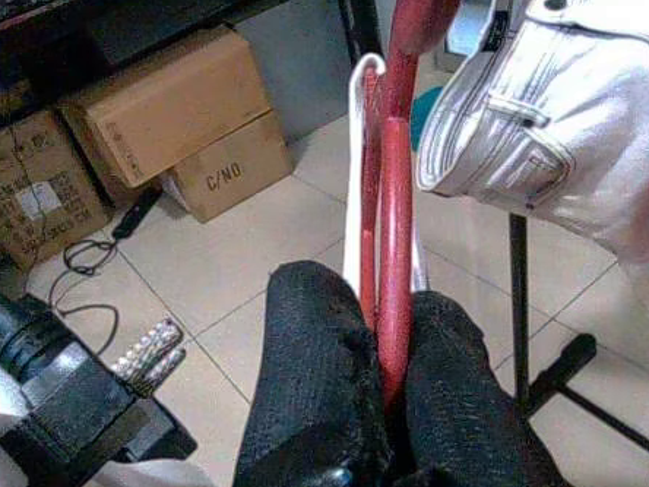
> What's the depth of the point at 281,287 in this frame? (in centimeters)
about 8.5 cm
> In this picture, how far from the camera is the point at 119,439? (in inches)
about 4.8 in
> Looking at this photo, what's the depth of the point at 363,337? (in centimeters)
about 7.2 cm
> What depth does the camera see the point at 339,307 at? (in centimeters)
about 7.8 cm
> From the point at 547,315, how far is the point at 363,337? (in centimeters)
about 117.8 cm
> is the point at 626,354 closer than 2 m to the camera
yes
